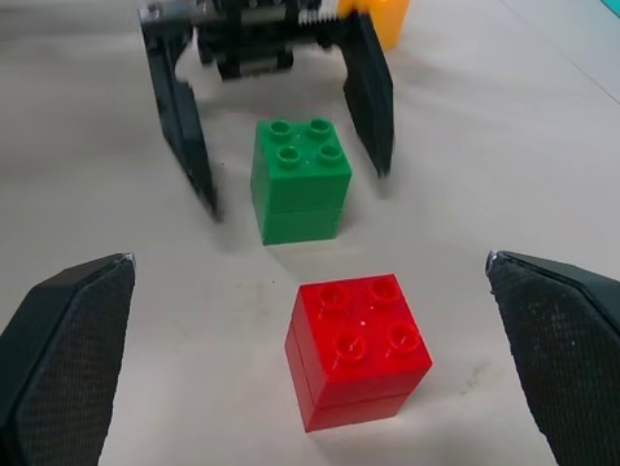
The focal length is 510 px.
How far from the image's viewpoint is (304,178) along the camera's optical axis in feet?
0.589

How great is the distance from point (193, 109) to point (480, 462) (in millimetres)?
155

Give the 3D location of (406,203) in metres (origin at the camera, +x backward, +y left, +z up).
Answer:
(-0.229, -0.042, 0.013)

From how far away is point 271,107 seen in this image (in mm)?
255

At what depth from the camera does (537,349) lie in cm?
8.9

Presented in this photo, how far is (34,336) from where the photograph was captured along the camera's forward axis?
0.063 m

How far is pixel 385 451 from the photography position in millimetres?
158

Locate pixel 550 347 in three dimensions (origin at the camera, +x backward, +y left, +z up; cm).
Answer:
(-8.5, -3.8, -1.8)

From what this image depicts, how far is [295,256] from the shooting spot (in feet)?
0.661

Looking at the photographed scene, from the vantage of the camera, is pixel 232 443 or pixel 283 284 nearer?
pixel 232 443

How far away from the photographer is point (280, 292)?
0.189 m

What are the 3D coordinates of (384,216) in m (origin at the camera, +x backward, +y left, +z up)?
(-0.222, -0.031, 0.007)

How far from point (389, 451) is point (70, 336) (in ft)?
0.388

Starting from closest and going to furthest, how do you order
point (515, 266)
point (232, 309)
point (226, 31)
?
point (515, 266) → point (232, 309) → point (226, 31)

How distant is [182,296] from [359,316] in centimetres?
6.9

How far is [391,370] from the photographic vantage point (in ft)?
0.444

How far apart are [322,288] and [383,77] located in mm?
116

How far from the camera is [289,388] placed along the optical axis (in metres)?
0.166

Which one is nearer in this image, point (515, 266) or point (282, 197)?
point (515, 266)

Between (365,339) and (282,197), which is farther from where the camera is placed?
(282,197)

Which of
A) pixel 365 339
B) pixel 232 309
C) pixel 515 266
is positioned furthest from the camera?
pixel 232 309

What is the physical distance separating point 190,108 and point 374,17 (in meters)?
0.142

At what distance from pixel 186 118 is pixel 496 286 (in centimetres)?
13.4
